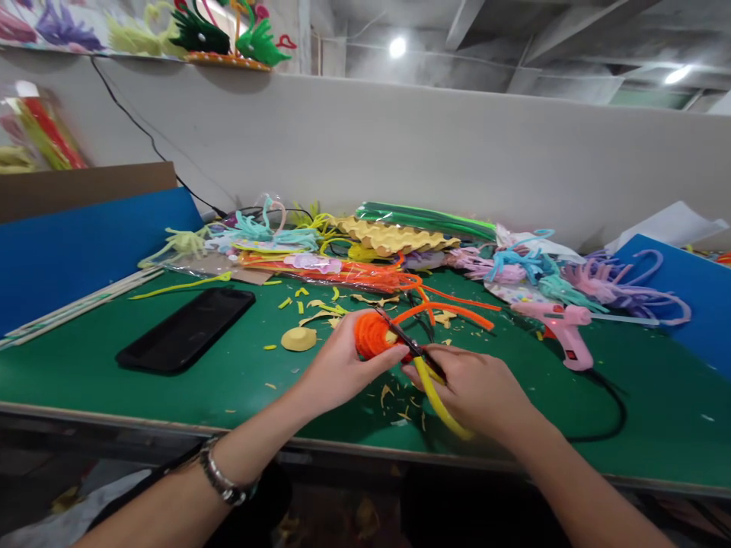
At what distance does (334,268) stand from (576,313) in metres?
0.364

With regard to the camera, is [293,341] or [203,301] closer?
[293,341]

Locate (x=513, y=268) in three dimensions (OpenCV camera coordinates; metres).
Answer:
(0.291, -0.015, 0.470)

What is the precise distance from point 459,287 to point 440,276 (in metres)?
0.051

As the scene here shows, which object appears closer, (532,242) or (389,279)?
(389,279)

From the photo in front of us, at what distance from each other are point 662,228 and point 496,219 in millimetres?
293

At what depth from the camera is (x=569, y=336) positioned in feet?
1.047

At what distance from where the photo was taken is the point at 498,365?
0.223 m

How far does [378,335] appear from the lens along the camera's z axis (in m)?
0.217

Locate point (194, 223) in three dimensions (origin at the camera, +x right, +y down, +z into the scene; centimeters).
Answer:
(-37.8, -14.6, 53.4)

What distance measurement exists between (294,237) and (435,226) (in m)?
0.305

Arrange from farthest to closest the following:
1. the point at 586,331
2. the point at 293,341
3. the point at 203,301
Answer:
the point at 586,331 > the point at 203,301 > the point at 293,341

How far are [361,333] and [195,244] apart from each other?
17.47 inches

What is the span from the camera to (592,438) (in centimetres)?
25.8

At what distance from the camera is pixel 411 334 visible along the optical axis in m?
0.367

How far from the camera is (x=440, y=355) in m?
0.230

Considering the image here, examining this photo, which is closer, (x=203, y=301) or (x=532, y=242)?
(x=203, y=301)

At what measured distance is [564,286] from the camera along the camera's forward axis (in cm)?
43.8

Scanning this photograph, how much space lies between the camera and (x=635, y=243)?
0.495m

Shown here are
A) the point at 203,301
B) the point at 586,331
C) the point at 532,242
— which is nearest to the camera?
the point at 203,301

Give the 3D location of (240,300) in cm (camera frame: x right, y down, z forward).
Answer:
(-19.1, 5.3, 37.0)

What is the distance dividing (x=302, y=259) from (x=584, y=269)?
0.543 meters

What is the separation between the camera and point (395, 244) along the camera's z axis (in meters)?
0.456
